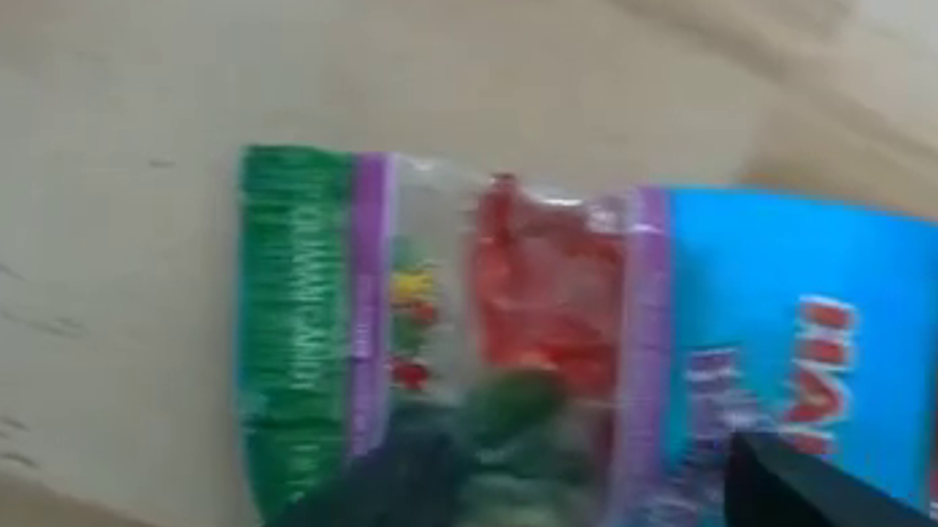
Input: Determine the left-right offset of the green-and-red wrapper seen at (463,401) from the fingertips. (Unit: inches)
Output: left 0.7
